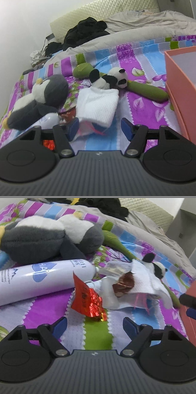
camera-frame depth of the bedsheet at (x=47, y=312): 17.7 centimetres
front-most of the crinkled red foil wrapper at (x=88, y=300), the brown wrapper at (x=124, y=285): The crinkled red foil wrapper
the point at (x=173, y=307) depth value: 31.7 centimetres
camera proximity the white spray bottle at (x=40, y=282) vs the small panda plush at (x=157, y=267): The white spray bottle
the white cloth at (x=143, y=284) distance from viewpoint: 22.7 centimetres
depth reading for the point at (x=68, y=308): 20.2 centimetres
